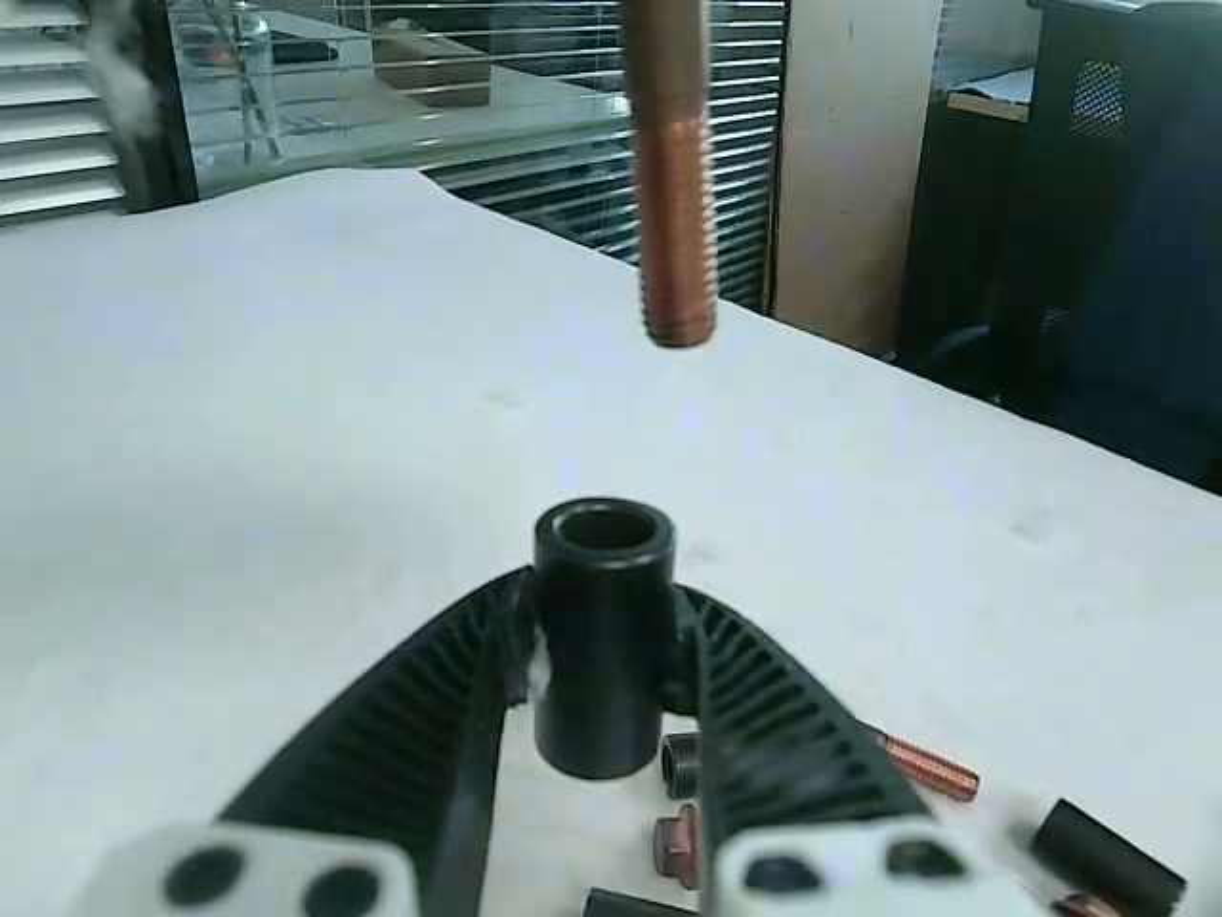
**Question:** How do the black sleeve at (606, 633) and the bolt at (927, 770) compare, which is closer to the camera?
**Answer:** The black sleeve

